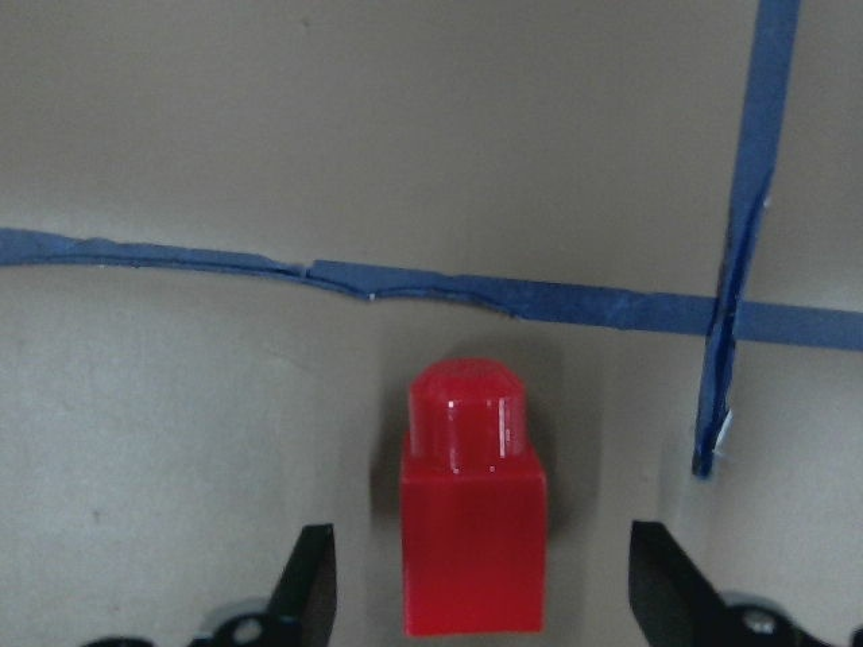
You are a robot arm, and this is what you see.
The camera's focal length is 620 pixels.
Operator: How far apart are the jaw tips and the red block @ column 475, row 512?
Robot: approximately 3.2 cm
